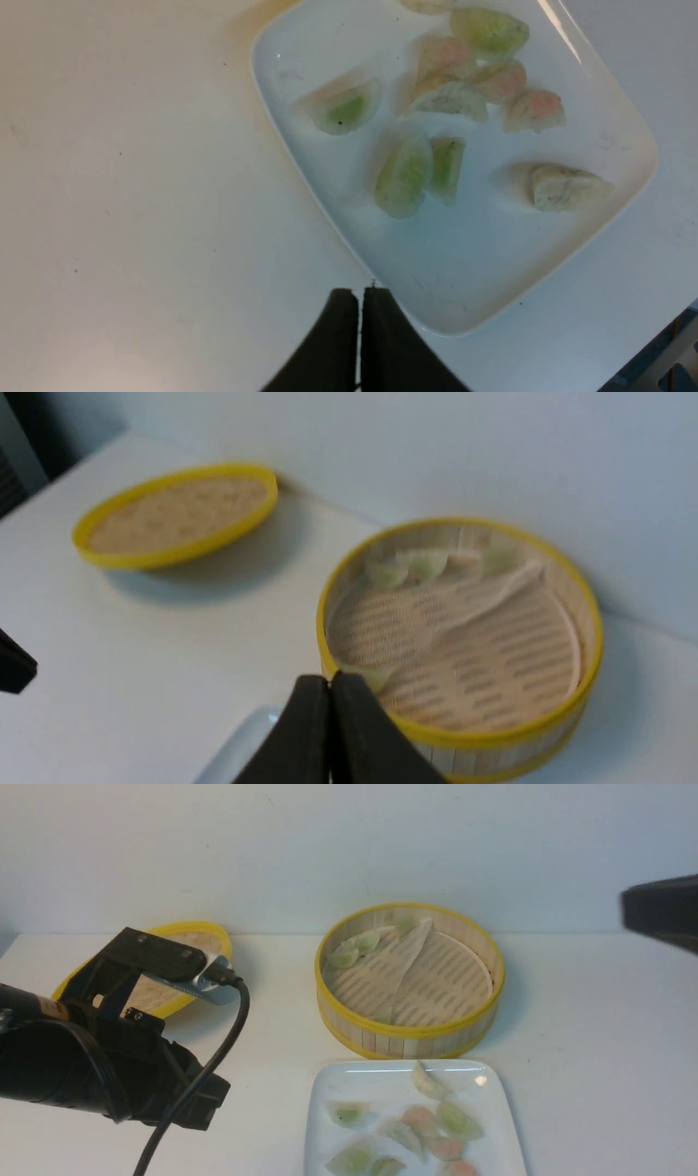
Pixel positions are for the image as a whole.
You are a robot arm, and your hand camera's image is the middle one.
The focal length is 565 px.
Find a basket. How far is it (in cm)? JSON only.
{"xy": [523, 734], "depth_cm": 42.8}
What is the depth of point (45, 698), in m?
0.584
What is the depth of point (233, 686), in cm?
56.2
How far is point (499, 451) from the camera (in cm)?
55.4
